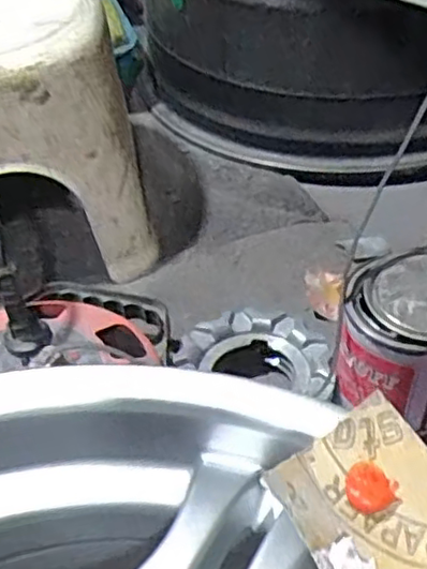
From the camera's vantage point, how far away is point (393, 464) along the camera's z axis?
21.2 centimetres

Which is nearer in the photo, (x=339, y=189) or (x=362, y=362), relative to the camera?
(x=362, y=362)

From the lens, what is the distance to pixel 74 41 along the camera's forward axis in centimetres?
62.2

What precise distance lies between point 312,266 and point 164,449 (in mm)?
438

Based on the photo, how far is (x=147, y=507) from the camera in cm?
34.3

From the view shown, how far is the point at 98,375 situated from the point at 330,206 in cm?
54.5

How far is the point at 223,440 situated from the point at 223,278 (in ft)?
1.374

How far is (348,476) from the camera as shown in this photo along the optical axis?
8.25 inches

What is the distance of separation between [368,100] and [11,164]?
403 mm

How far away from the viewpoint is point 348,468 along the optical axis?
0.695ft

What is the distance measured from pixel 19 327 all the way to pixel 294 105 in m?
0.445

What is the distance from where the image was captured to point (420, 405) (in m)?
0.524

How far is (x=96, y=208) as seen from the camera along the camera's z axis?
674mm

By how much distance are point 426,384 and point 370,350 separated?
5.3 centimetres

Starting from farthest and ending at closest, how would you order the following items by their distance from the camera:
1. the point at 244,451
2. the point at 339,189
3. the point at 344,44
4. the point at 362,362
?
the point at 339,189
the point at 344,44
the point at 362,362
the point at 244,451

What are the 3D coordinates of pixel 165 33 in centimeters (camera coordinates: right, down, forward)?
(-5.2, -29.1, 88.6)

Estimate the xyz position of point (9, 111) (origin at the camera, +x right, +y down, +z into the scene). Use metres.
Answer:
(-0.162, -0.135, 0.606)

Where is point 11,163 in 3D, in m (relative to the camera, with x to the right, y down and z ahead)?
(-0.168, -0.098, 0.628)

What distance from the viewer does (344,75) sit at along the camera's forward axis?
31.40 inches

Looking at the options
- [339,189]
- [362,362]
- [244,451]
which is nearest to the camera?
[244,451]

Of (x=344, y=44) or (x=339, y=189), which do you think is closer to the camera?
(x=344, y=44)

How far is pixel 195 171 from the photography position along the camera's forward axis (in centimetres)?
86.9
